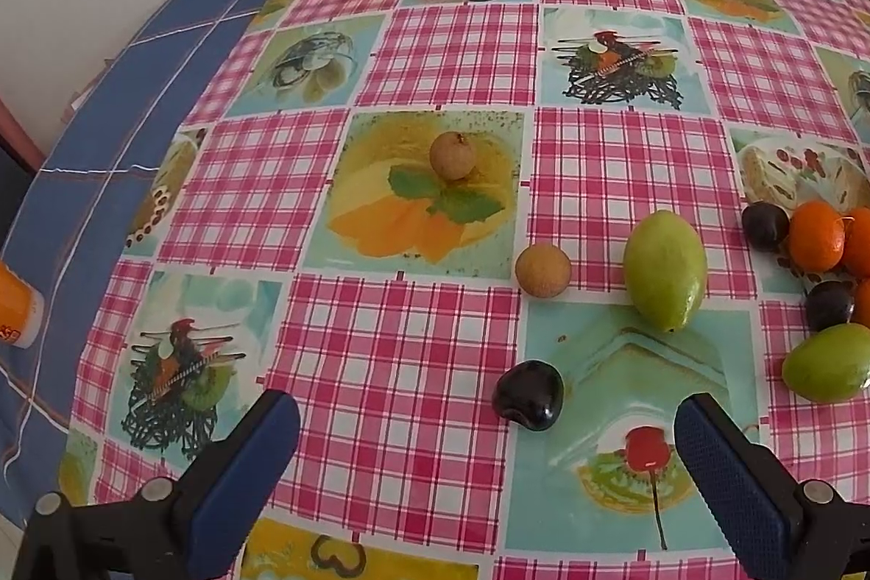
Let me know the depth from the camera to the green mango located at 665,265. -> 177 mm.
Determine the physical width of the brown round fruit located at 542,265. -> 24 mm.
